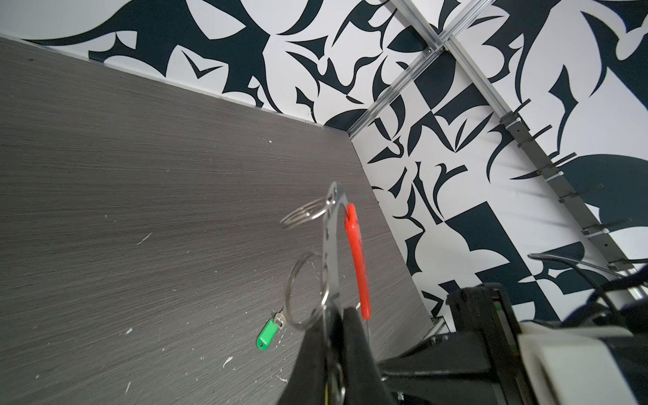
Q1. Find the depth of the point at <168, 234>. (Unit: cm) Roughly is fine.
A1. I'd say 37 cm.

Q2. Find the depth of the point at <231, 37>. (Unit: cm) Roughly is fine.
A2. I'd say 51 cm.

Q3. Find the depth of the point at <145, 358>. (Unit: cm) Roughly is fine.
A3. I'd say 29 cm.

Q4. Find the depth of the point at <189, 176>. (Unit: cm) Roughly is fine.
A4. I'd say 43 cm.

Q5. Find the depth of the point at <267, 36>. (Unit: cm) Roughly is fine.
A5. I'd say 54 cm.

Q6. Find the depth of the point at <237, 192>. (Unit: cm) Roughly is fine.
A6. I'd say 49 cm.

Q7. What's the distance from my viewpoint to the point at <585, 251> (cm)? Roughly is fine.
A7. The point at <585, 251> sits about 53 cm away.

